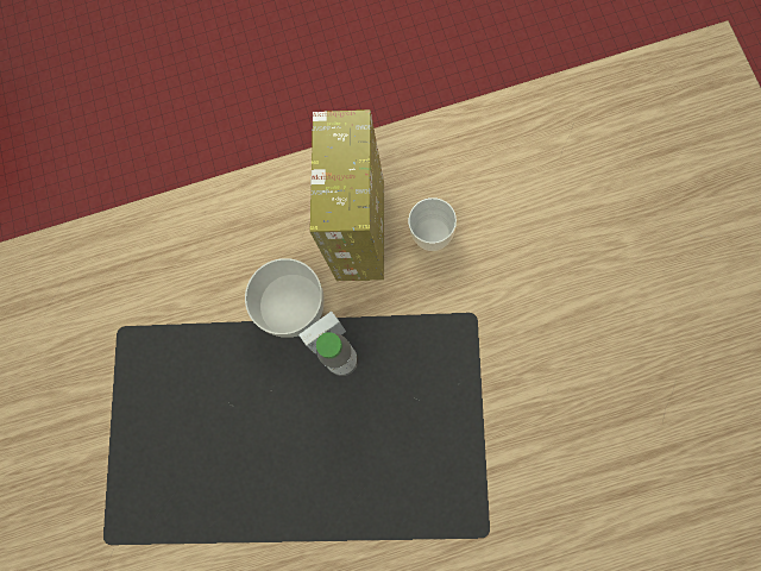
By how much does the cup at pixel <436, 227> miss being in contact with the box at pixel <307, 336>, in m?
0.15 m

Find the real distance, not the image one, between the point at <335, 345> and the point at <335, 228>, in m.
0.15 m

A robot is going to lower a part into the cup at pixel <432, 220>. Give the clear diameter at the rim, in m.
0.06 m

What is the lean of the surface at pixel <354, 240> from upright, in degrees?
0°

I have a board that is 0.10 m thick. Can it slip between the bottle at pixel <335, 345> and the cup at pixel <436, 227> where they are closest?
Yes

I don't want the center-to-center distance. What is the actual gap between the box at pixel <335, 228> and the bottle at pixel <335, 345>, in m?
0.09 m

